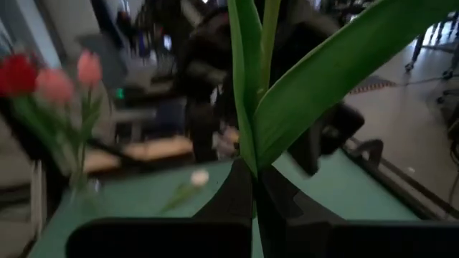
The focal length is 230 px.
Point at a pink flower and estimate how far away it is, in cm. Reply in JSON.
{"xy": [90, 70], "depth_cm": 35.6}
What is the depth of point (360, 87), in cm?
332.9
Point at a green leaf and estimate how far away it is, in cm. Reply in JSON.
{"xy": [314, 85], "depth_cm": 9.2}
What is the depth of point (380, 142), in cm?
59.5
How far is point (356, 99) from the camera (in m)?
2.993
